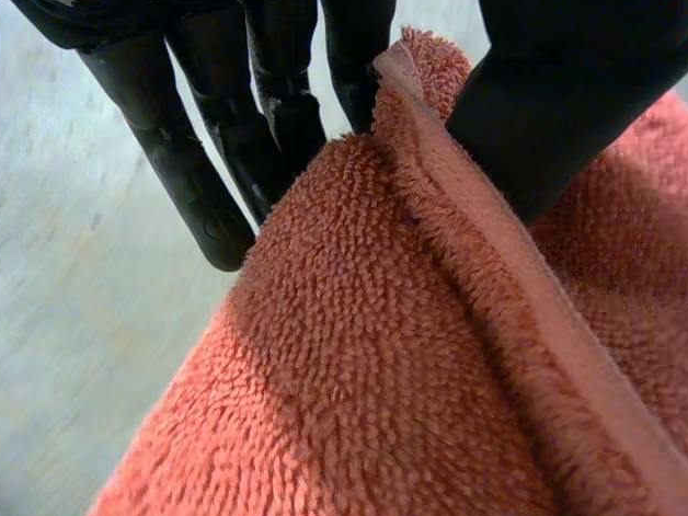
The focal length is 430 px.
sensor-to-spot at (54, 486) distance (cm)	47.9
sensor-to-spot at (98, 284) distance (cm)	55.2
sensor-to-spot at (44, 114) distance (cm)	63.0
sensor-to-spot at (31, 440) distance (cm)	49.3
